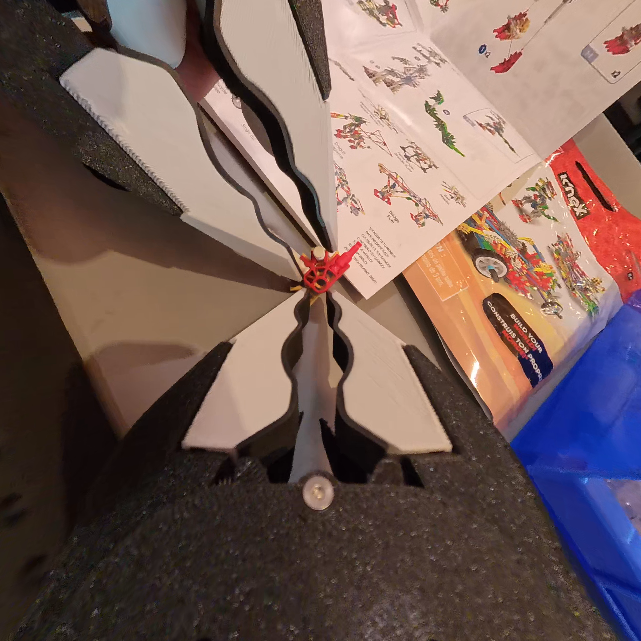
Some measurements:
Depth reading at the surface at (450, 213)? Reply in plain English.
19.7cm from the camera.
Tell me how far into the scene the surface at (326, 474) sits, measured from the camera. Reply in plain English.
Roughly 13.5cm.
Estimate the distance that separates the surface at (474, 491) and the surface at (326, 474). Reply in plain English.
They're about 9.5cm apart.
Guess how far the surface at (492, 131) is from the lens. Reply in plain English.
I'd say 24.9cm.
Distance of the surface at (516, 118) from the lens? Reply in plain English.
Looks like 27.2cm.
The surface at (450, 213) and the surface at (516, 118): distance? Reply in plain English.
It comes to 17.9cm.
